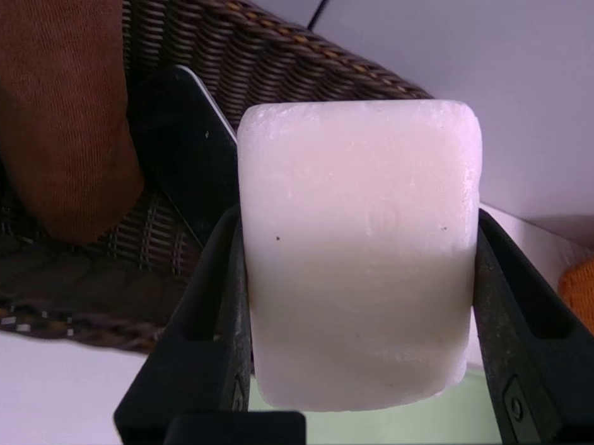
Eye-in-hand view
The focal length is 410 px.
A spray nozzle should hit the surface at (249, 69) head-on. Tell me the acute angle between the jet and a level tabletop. Approx. 10 deg
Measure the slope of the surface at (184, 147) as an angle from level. Approx. 18 deg
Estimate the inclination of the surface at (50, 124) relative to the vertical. Approx. 53 deg
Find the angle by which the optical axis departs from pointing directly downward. Approx. 22 deg
